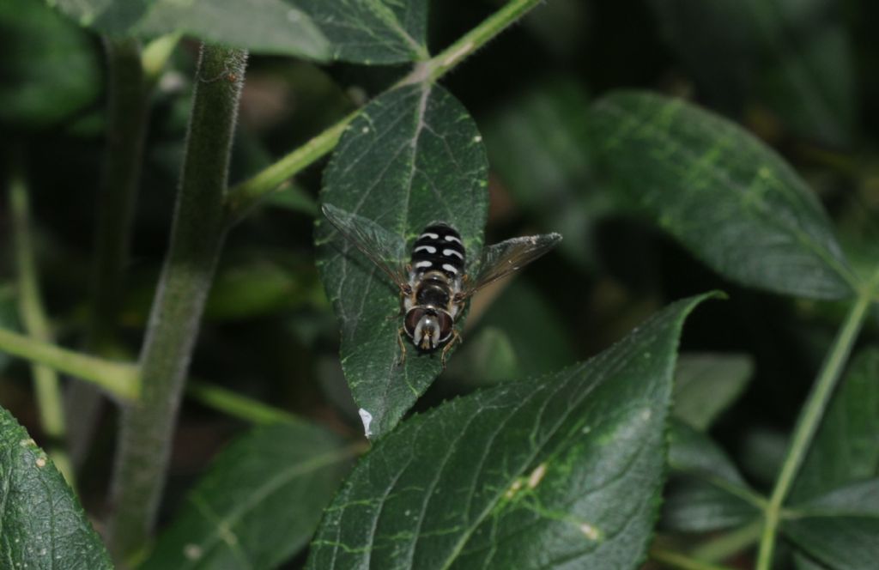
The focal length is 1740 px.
Need the hoverfly's length. Report lengths in m. No need to be exact. Answer in JSON.
Answer:
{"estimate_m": 0.02}
